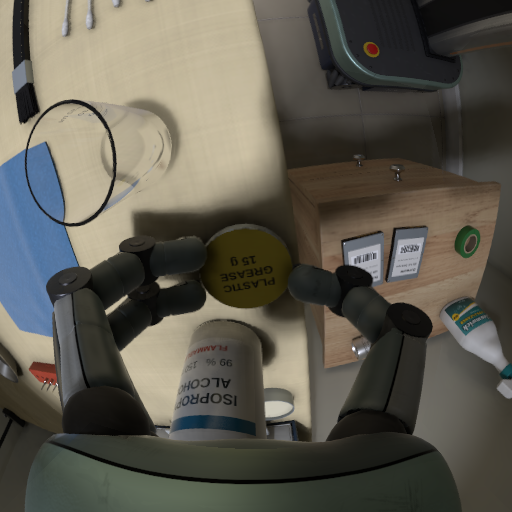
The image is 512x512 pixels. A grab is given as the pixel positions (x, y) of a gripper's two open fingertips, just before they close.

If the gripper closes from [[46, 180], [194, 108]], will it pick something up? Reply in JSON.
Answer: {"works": true}

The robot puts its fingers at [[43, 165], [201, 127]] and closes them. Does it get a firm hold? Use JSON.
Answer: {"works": true}

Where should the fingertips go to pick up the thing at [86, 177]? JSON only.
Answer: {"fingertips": [[104, 81], [121, 225]]}

